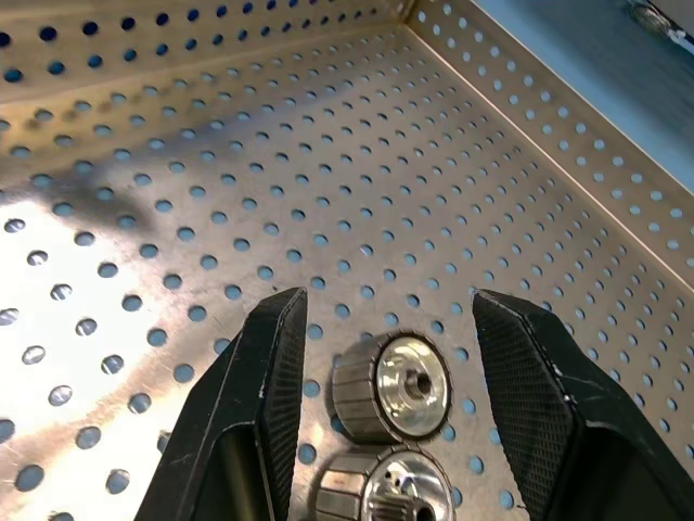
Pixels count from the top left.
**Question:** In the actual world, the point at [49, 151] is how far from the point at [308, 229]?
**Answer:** 10.4 cm

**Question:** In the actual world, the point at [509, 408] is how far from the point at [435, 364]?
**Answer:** 6.1 cm

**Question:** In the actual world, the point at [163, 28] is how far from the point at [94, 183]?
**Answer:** 7.9 cm

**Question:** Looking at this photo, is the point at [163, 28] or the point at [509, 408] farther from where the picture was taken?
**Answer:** the point at [163, 28]

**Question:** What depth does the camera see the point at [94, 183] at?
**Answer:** 16.1 cm

